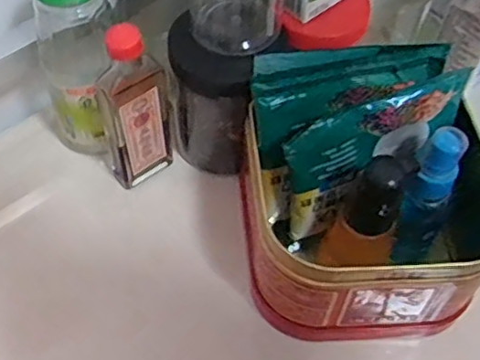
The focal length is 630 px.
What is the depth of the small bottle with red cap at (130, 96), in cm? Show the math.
Opposite edges: (118, 22), (144, 180)
Real size ≈ 11.5 cm
Size in the image = sqrt((144 - 118)^2 + (180 - 22)^2) = 160 px
Distance = focal length * real size / size in the image = 630 * 11.5 / 160 = 45.3 cm
